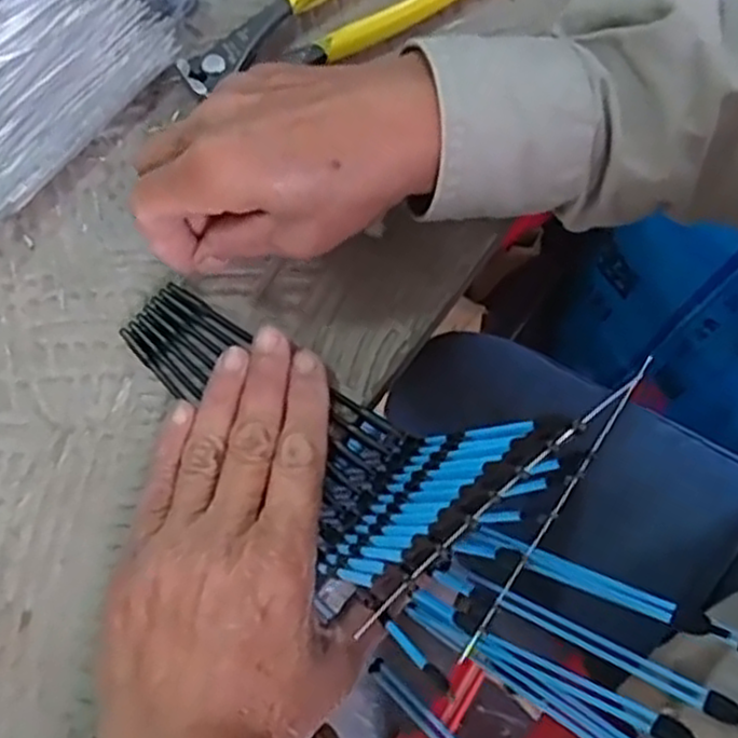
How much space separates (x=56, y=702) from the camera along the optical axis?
28.2 cm

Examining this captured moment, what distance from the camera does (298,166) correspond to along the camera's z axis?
26.7 centimetres

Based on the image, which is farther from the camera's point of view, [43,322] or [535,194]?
[43,322]

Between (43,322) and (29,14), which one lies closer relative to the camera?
(43,322)

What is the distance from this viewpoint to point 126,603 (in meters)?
0.266

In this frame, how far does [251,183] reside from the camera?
0.269 meters

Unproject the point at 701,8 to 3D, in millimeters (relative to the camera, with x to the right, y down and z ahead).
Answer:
(116, -126, 273)

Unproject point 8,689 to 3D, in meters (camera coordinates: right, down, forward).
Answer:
(-0.125, 0.111, 0.283)

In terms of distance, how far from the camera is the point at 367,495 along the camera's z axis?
304mm

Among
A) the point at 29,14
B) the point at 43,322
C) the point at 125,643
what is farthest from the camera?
the point at 29,14

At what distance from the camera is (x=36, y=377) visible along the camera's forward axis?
319 millimetres

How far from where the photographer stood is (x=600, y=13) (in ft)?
0.933

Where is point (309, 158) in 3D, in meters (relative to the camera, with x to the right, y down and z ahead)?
(-0.020, -0.072, 0.267)

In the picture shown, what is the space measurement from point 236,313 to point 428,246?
85mm

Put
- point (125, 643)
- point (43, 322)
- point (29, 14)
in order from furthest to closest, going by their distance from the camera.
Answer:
point (29, 14), point (43, 322), point (125, 643)

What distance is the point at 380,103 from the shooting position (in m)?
0.267

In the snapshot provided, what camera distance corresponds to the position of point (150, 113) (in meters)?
0.359

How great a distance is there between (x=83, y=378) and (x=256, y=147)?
12.2cm

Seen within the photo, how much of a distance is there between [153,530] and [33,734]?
7.7 centimetres

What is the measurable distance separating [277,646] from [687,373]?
69.8 cm

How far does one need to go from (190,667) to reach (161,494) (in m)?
0.064

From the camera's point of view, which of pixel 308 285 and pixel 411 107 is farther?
pixel 308 285

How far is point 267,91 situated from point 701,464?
0.384m
